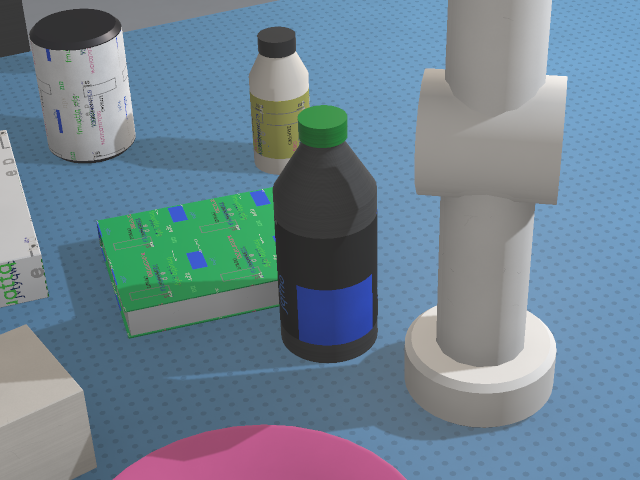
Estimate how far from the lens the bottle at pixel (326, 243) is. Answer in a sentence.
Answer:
From the lens, the bottle at pixel (326, 243) is about 76.0 cm away.
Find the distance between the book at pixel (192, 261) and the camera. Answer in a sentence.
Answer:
The book at pixel (192, 261) has a depth from the camera of 87.4 cm.
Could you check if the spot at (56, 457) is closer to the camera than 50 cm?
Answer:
no
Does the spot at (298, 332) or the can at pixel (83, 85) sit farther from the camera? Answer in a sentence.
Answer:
Comparing the can at pixel (83, 85) and the spot at (298, 332), the more distant object is the can at pixel (83, 85).
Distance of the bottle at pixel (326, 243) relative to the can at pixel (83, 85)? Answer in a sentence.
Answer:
Between the can at pixel (83, 85) and the bottle at pixel (326, 243), the distance is 32.8 cm.
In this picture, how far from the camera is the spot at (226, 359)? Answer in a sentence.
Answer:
In this image, the depth of the spot at (226, 359) is roughly 81.9 cm.
